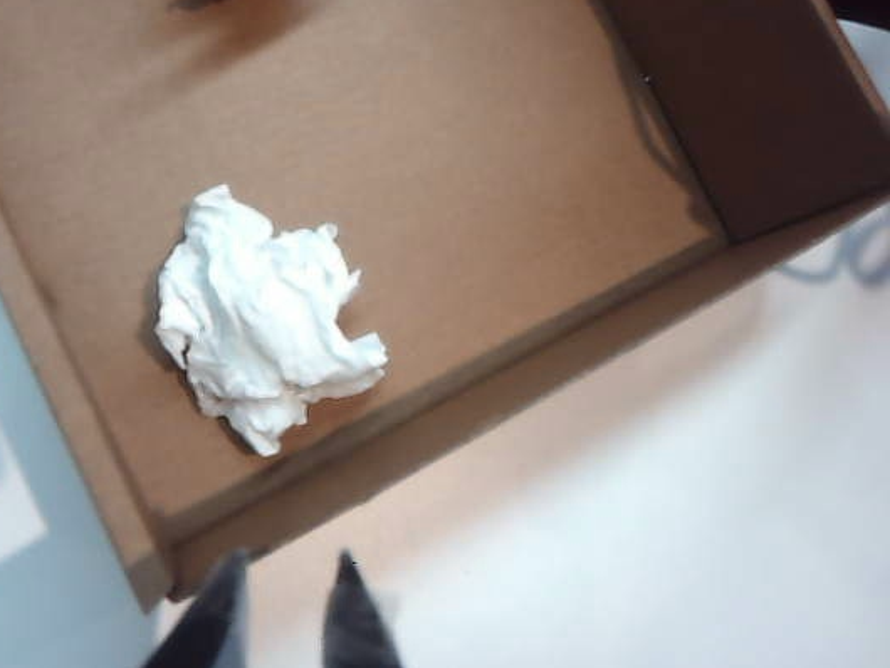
Gripper-frame vertical error to the low brown cardboard paper box at <571, 99>? [metres] up by 0.012 metres
Give me the side offset to the low brown cardboard paper box at <571, 99>, measured from the fingertips. [metres] right by 0.072 metres
How much more must the gripper move forward for its fingers to be level with the low brown cardboard paper box at <571, 99>? [metres] approx. 0.173 metres
